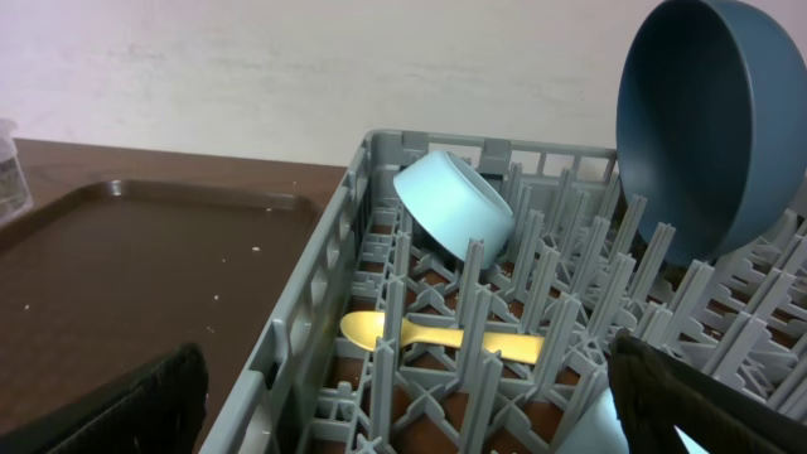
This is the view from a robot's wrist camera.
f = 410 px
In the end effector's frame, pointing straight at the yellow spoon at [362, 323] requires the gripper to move down.
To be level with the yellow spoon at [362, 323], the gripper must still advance 172 mm.
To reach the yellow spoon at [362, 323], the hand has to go left.
